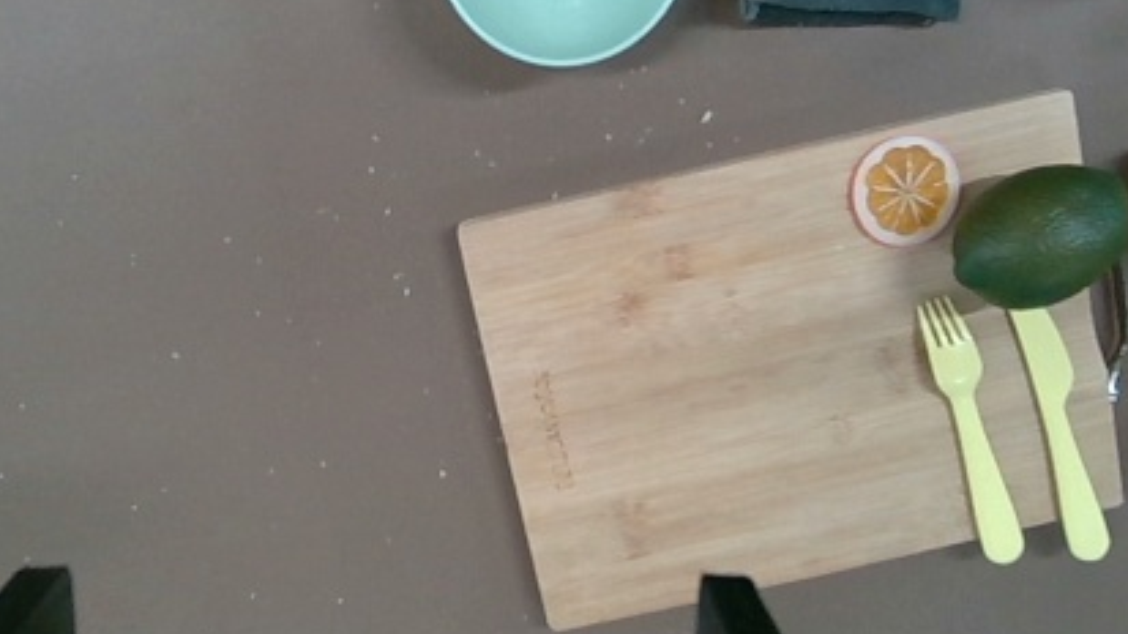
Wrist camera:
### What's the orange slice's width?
5.7 cm

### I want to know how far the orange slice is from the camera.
54.9 cm

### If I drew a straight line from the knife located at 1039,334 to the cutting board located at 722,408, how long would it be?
17.3 cm

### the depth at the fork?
55.6 cm

